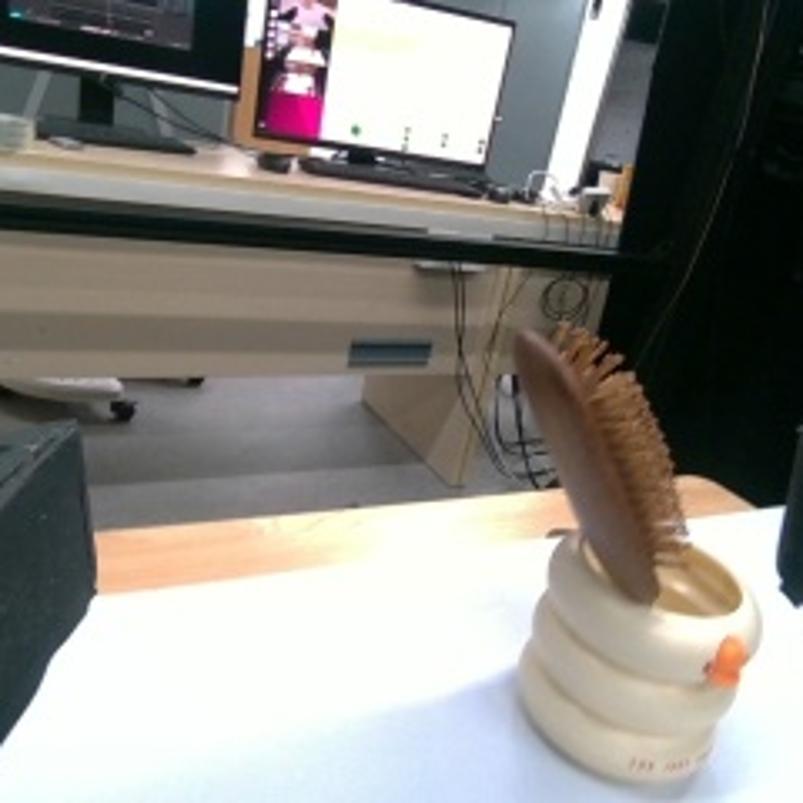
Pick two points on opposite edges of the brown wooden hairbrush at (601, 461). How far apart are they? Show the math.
Real size: about 4.4 cm
Endpoints: (562, 477), (662, 439)
Size in pixels = sqrt((662 - 562)^2 + (477 - 439)^2) = 107 px
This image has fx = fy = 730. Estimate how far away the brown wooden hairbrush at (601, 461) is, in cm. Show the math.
Distance = focal length * real size / size in pixels = 730 * 4.4 / 107 = 30.0 cm
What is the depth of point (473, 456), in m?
1.94
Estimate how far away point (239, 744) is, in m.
0.34
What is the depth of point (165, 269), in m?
1.41
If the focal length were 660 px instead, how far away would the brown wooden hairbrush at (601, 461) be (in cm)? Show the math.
Distance = focal length * real size / size in pixels = 660 * 4.4 / 107 = 27.1 cm
